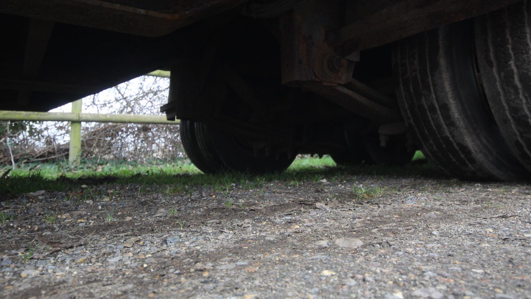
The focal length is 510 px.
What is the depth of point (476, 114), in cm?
156.2
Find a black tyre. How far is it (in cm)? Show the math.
Position in the image: (451, 105)
Opposite edges: (417, 36), (485, 178)
Apparent size = √((485 − 417)² + (178 − 36)²) = 157 px
Physical size ≈ 48.2 cm
Distance from the camera = focal length × physical size / apparent size = 510 × 48.2 / 157 = 156.6 cm
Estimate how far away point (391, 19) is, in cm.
143.4
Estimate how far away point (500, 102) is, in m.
1.452
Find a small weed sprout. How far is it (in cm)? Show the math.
Position in the image: (369, 191)
Opposite edges: (353, 192), (387, 191)
Apparent size = √((387 − 353)² + (192 − 191)²) = 34 px
Physical size ≈ 10.2 cm
Distance from the camera = focal length × physical size / apparent size = 510 × 10.2 / 34 = 153.0 cm
